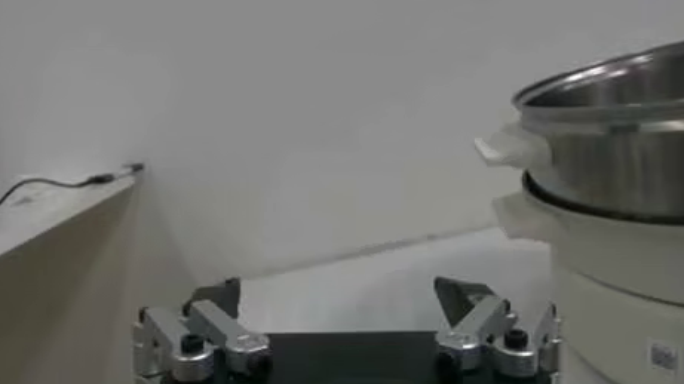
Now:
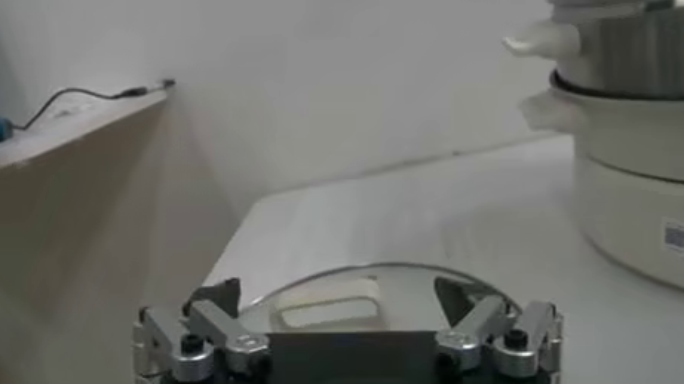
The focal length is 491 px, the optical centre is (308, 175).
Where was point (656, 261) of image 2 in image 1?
[643, 381]
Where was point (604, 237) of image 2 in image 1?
[587, 349]
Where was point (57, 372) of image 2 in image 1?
out of view
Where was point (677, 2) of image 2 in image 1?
[641, 127]
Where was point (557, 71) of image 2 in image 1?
[528, 173]
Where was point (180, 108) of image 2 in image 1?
[149, 192]
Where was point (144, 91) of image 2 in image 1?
[111, 178]
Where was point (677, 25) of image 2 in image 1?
[644, 150]
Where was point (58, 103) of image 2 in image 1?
[19, 191]
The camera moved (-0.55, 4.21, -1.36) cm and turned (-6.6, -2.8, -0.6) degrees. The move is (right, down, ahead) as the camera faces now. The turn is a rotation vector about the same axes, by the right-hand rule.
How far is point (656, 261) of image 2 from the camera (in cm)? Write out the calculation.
Match in image 1: (643, 381)
Lens distortion: small
With the camera's turn undone = (643, 381) rotated by (6.6, 2.8, 0.6) degrees = (663, 327)
Shift in y = 327 - 261 = 66 px
Pixels from centre = 327 - 175 = 152 px
Depth = (focal length * move down - pixels from centre * move ahead) / shift = (491 * 4.21 - 152 * (-1.36)) / 66 = (2067.11 - (-206.72)) / 66 = 2273.83 / 66 = 34.5 cm
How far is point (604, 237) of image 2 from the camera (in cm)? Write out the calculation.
Match in image 1: (587, 349)
Lens distortion: small
With the camera's turn undone = (587, 349) rotated by (6.6, 2.8, 0.6) degrees = (608, 295)
Shift in y = 295 - 237 = 58 px
Pixels from centre = 295 - 175 = 120 px
Depth = (focal length * move down - pixels from centre * move ahead) / shift = (491 * 4.21 - 120 * (-1.36)) / 58 = (2067.11 - (-163.2)) / 58 = 2230.31 / 58 = 38.5 cm
